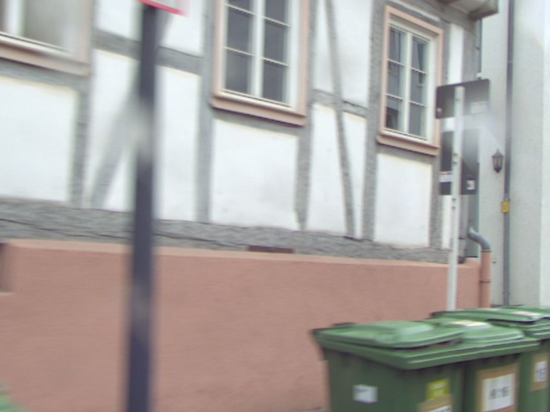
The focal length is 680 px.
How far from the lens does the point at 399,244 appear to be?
288 inches

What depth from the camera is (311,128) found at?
6.38m

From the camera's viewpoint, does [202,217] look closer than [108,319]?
No

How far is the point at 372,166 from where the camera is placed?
6.97m

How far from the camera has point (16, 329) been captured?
13.8ft

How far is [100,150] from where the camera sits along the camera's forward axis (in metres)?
4.84

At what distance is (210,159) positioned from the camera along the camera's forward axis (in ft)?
18.2

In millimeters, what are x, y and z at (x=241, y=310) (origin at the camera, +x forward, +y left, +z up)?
(5547, 281, -832)

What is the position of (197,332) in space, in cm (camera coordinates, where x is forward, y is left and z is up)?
(524, 61, -96)

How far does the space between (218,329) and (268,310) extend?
1.83ft

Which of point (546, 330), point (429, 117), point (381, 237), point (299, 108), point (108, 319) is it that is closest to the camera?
point (546, 330)

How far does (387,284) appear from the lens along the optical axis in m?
6.85

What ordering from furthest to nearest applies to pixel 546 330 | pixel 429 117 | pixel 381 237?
pixel 429 117
pixel 381 237
pixel 546 330

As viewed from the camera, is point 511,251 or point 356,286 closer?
point 356,286

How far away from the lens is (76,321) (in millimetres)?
4525

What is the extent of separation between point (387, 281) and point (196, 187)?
7.87 feet

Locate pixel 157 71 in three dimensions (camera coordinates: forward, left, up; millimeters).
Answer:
(2712, 474, 518)

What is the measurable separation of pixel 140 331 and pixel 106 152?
1.28m

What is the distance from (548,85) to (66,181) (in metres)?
10.4

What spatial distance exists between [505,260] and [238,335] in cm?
879

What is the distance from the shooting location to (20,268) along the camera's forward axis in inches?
168

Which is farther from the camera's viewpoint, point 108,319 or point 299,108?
point 299,108

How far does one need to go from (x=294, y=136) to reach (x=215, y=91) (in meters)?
0.98
